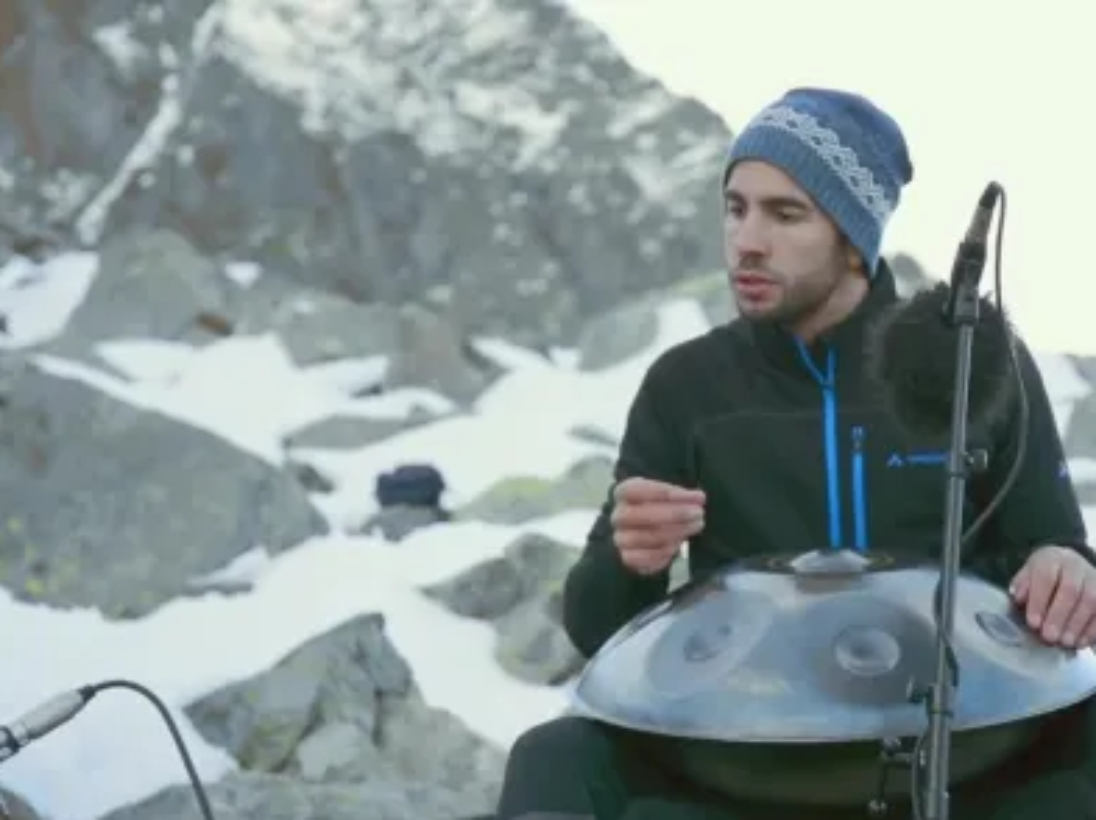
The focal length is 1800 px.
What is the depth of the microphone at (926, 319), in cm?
182.3
